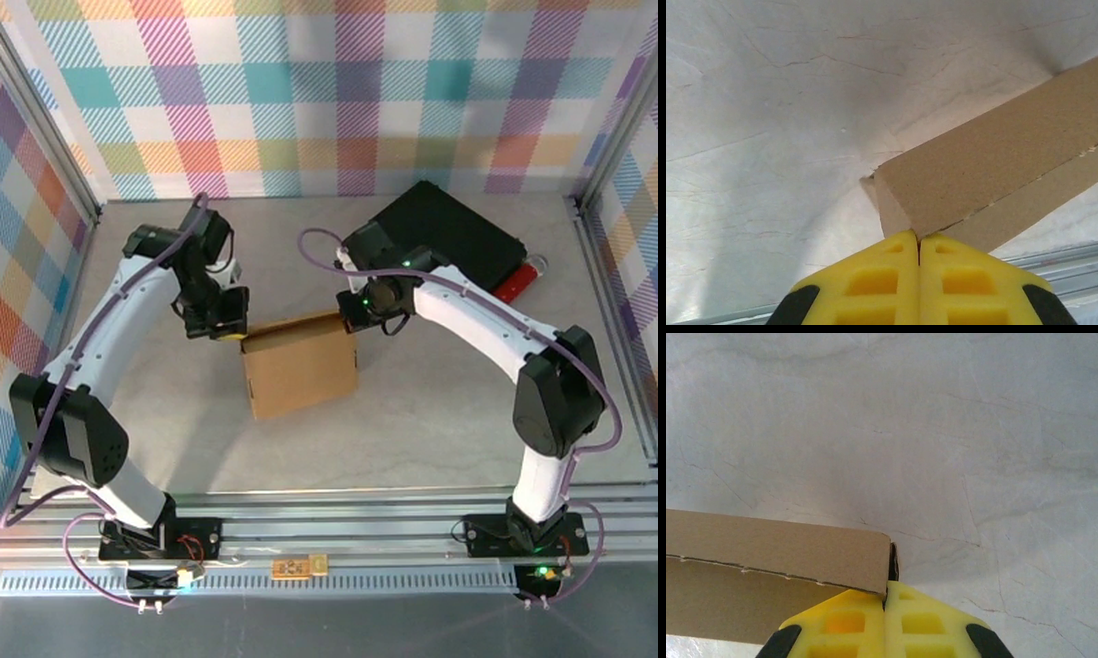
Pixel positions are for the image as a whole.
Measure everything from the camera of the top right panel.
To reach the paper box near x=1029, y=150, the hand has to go right.
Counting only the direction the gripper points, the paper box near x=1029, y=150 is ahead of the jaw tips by 3.9 cm.
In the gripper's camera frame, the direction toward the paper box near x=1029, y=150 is up.
